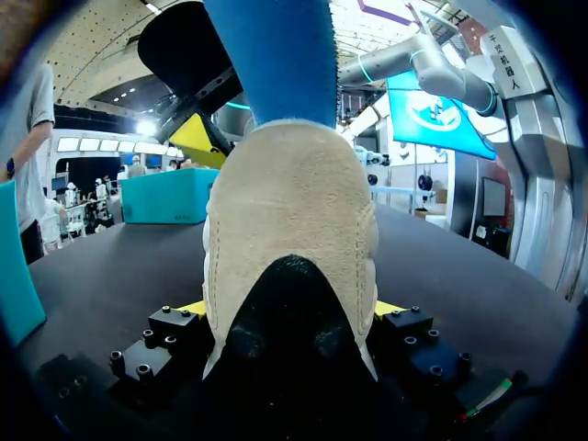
Which has the larger distance to the camera, pixel (x=380, y=206) or pixel (x=407, y=144)?
a: pixel (x=407, y=144) b: pixel (x=380, y=206)
a
Which has the larger distance to the camera, pixel (x=130, y=275) or pixel (x=150, y=185)?
a: pixel (x=150, y=185) b: pixel (x=130, y=275)
a
Which has the larger distance to the camera, pixel (x=386, y=177) or pixel (x=279, y=159)?
a: pixel (x=279, y=159) b: pixel (x=386, y=177)
b
how far away is pixel (x=193, y=170) from the camera in this shot
a: 16 inches b: 34 inches
a
